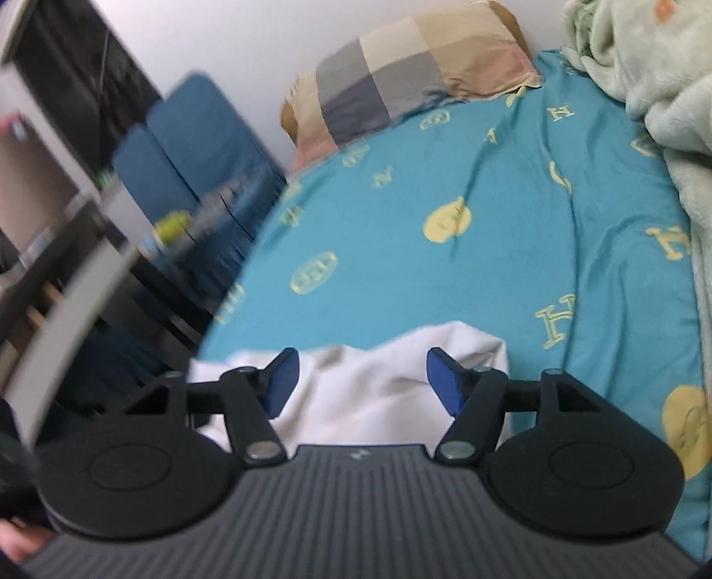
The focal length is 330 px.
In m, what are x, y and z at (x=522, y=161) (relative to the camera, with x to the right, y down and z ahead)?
(0.226, -0.164, 0.409)

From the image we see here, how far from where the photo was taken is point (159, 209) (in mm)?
1292

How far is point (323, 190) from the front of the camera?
2.203ft

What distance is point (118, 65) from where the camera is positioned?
100.6 centimetres

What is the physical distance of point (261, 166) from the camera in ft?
3.996

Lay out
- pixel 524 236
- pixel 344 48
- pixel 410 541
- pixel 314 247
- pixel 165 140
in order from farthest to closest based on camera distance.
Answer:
pixel 165 140 → pixel 344 48 → pixel 314 247 → pixel 524 236 → pixel 410 541

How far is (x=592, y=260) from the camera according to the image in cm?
25.5

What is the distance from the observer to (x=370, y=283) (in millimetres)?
390

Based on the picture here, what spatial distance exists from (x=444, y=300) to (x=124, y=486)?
0.982 feet

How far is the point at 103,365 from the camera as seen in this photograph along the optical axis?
0.896m

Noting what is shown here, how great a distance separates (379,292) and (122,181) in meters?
1.526

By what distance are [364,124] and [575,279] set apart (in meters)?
0.688

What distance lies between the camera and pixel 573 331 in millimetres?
221

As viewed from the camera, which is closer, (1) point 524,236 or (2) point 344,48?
(1) point 524,236

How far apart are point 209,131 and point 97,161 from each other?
94.0 cm

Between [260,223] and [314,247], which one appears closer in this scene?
[314,247]

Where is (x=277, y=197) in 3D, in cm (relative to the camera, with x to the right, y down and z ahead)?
(-30.4, -29.0, 114.5)

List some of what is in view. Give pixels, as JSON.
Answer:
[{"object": "pale green blanket", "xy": [645, 67]}]
